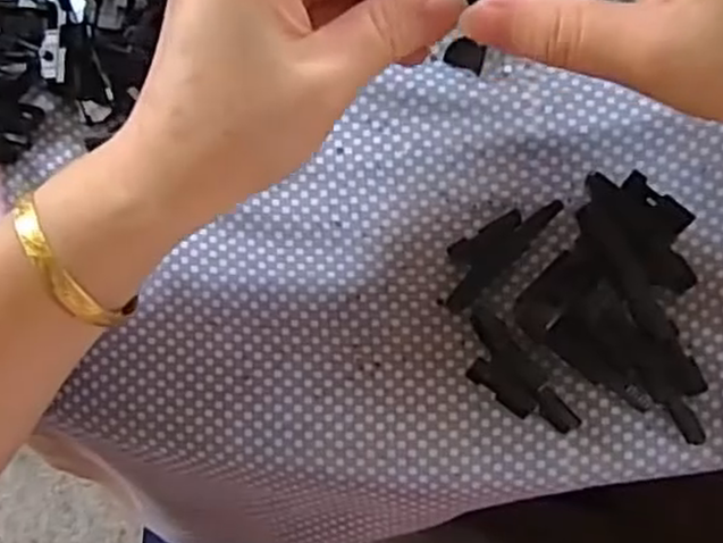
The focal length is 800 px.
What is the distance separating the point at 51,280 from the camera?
25.3 centimetres

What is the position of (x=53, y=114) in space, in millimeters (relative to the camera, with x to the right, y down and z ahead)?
(-130, -65, 339)

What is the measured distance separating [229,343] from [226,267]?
31 mm

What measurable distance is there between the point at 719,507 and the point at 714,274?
504 millimetres

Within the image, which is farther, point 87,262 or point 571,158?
point 571,158

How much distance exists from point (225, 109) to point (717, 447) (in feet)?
0.692

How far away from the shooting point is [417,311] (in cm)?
31.0

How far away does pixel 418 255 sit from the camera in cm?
31.6

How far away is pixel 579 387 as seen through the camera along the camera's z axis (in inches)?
11.78

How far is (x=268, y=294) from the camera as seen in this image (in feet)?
1.037

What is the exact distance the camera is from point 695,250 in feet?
1.002

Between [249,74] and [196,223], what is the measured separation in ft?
0.166

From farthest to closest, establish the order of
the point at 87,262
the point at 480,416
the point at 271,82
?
1. the point at 480,416
2. the point at 87,262
3. the point at 271,82

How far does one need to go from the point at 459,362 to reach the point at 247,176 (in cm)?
11.5

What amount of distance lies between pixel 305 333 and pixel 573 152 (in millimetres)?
124

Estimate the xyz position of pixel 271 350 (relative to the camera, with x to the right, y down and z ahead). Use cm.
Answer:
(-3.6, 3.2, 31.4)

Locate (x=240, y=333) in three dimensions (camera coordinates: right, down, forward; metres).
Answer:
(-0.049, 0.025, 0.316)

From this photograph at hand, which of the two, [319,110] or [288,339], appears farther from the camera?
[288,339]

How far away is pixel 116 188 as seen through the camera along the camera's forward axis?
0.240m

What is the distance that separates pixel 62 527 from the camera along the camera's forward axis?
1129mm

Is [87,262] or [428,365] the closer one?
[87,262]

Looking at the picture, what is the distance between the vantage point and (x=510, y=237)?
1.000 ft

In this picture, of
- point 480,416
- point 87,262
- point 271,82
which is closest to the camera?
point 271,82
